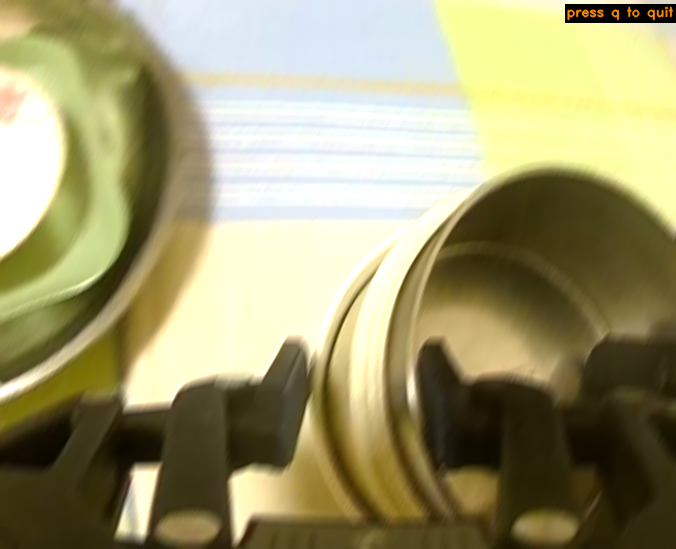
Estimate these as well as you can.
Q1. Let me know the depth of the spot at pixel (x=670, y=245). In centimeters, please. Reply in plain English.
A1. Around 16.5 cm.

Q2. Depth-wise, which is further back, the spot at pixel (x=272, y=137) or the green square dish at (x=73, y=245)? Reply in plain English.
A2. That would be the spot at pixel (x=272, y=137).

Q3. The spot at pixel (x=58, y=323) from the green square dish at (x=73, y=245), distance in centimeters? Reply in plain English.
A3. Looks like 3.7 cm.

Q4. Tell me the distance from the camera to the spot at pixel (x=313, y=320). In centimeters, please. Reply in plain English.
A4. Around 24.5 cm.

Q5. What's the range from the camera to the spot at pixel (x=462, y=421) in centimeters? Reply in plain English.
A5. It's roughly 10.2 cm from the lens.

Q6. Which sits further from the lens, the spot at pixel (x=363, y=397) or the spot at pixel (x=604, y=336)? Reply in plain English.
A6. Probably the spot at pixel (x=604, y=336).

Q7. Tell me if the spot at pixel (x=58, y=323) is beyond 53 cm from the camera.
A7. No

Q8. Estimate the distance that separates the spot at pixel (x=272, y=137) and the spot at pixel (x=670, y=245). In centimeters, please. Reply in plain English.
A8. My estimate is 17.7 cm.

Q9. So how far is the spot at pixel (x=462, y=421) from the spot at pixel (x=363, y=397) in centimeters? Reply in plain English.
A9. Around 3.2 cm.

